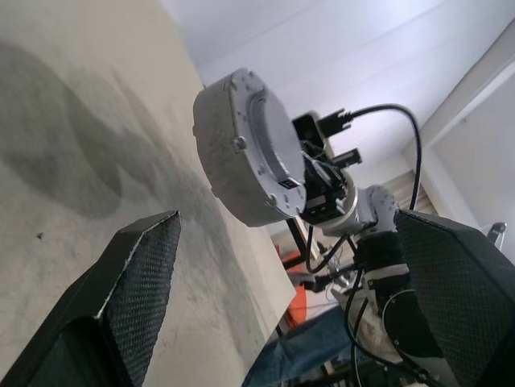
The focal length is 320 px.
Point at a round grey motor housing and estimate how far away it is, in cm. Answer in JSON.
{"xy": [249, 149], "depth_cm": 15.5}
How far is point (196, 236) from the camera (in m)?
0.315
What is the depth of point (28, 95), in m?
0.173
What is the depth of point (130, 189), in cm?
23.6
